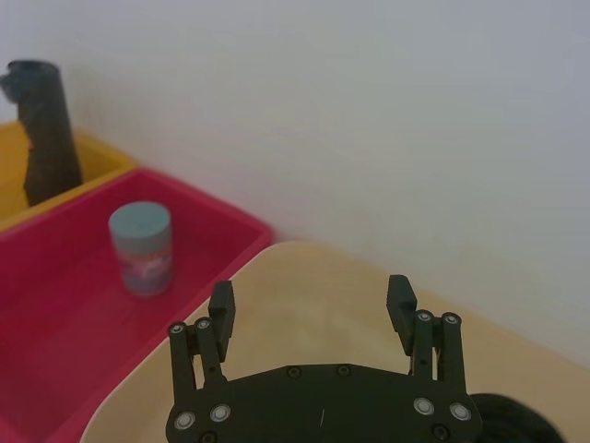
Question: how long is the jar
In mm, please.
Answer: 86 mm

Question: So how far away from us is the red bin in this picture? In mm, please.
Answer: 299 mm

